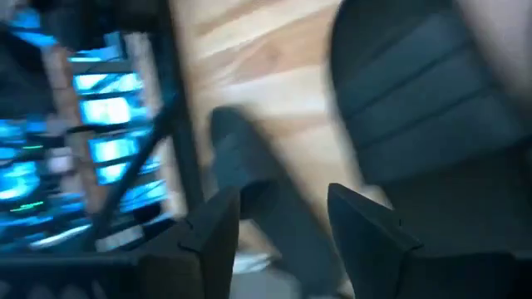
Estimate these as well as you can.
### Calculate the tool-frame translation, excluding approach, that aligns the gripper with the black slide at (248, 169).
Left by 2.7 centimeters; down by 6.1 centimeters.

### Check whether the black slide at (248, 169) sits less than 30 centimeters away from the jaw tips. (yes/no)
Yes.

